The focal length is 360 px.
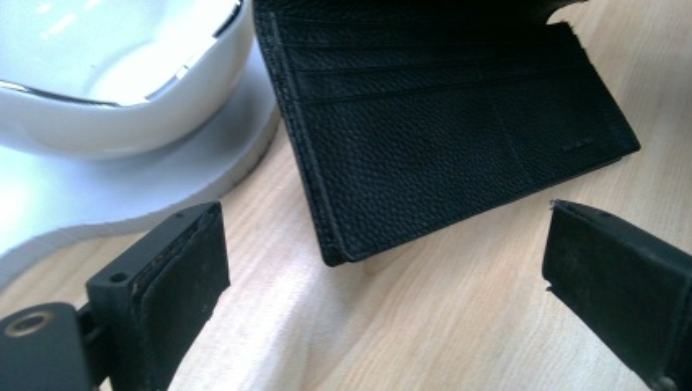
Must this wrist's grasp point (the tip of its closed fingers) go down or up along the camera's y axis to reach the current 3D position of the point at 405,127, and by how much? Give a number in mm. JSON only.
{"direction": "up", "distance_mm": 34}

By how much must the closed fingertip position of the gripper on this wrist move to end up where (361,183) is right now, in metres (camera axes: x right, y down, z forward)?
(-0.004, -0.012, 0.013)

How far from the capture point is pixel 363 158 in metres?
0.129

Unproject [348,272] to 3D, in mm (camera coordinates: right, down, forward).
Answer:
(1, 37, 168)

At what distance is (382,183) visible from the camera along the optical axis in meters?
0.130

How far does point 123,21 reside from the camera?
197 mm

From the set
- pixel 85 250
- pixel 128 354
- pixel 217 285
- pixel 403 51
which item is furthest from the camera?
pixel 85 250

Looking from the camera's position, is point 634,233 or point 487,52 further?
point 487,52

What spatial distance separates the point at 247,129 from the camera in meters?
0.187

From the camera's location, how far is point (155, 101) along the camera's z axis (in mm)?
127

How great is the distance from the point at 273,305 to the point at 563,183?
0.536ft

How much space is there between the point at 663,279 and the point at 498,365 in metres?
0.104

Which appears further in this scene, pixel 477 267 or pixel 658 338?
pixel 477 267

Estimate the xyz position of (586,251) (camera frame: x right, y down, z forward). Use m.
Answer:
(0.057, 0.013, 0.083)

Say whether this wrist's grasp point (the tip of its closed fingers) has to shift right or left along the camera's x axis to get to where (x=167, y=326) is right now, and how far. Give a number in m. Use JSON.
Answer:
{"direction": "left", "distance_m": 0.044}

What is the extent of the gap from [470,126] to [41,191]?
0.206 metres

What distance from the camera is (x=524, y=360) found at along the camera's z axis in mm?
152

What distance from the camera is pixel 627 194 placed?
0.187 metres

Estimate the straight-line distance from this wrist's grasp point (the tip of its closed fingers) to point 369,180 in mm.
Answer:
20

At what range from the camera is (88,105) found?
0.380 feet

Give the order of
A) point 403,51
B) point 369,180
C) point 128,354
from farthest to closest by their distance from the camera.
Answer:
point 403,51 → point 369,180 → point 128,354

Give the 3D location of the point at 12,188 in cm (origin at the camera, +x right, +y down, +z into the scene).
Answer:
(-16.2, -0.4, 17.1)

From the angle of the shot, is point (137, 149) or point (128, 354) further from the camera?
point (137, 149)

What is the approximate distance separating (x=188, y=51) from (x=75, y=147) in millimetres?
94

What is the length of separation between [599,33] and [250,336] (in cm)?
28.9

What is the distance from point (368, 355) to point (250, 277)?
64 mm

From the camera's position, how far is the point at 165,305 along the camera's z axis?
68 mm
